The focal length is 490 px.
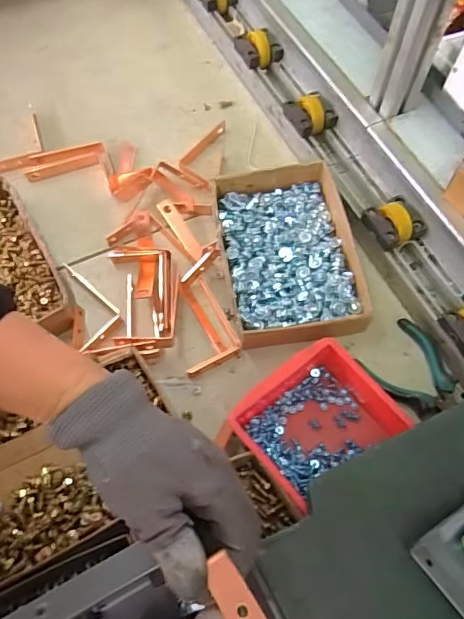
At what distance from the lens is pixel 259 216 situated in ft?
1.99

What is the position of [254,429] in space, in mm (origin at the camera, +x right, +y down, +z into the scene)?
(22, 122, 494)

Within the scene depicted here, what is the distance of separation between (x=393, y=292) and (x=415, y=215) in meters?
0.09

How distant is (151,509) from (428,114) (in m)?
0.57

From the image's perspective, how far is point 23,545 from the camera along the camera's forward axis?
426mm

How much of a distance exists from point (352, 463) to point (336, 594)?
0.10m

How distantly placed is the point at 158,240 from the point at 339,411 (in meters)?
0.31

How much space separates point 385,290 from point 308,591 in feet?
1.10

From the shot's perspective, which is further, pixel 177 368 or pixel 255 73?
pixel 255 73

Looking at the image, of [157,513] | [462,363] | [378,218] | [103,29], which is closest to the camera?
[157,513]

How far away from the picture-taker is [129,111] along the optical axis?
740 millimetres

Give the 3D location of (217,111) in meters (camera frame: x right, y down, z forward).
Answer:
(-0.022, -0.291, 0.730)

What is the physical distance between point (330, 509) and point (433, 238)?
33.0cm

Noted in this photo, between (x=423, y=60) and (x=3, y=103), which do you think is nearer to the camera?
(x=423, y=60)

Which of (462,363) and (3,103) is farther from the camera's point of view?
(3,103)

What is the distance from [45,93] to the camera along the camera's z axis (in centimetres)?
77.3

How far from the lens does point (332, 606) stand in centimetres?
36.3

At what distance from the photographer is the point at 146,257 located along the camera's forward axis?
594 millimetres

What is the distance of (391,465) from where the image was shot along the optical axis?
0.41 m

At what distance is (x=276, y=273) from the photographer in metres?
0.56

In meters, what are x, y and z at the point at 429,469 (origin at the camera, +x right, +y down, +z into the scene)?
(0.163, 0.132, 0.407)

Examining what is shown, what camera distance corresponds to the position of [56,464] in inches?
18.39

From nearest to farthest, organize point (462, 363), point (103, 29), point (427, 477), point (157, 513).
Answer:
1. point (157, 513)
2. point (427, 477)
3. point (462, 363)
4. point (103, 29)
